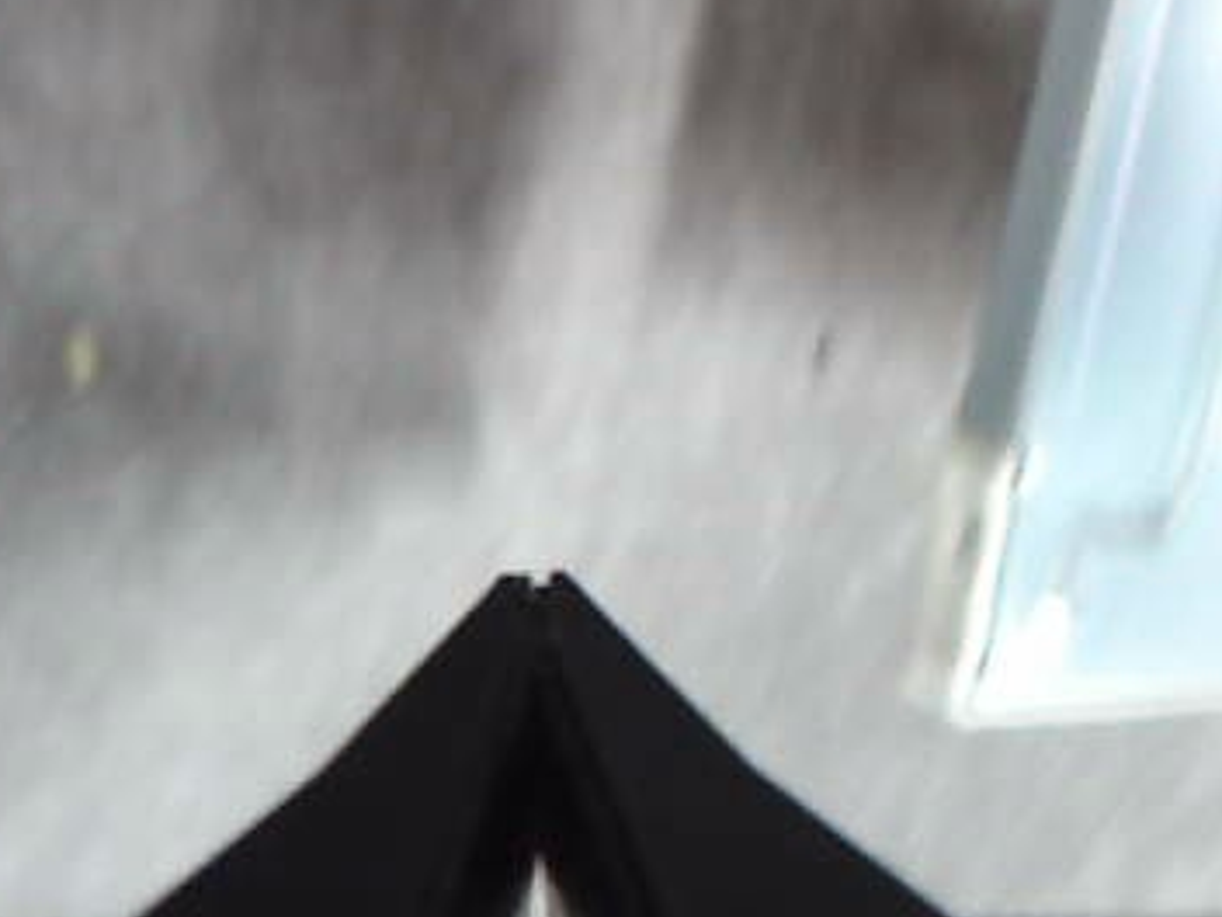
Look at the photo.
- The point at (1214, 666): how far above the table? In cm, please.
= 5.1
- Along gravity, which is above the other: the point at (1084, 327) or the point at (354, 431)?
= point at (1084, 327)
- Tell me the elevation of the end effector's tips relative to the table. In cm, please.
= 3.1
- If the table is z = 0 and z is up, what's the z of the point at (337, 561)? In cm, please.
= 0.0
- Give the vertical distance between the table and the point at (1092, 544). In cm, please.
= 5.0
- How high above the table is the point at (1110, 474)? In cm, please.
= 5.0
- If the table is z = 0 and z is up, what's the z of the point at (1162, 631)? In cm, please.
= 5.1
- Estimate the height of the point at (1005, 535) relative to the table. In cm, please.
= 5.0
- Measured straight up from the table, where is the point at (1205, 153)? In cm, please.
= 5.0
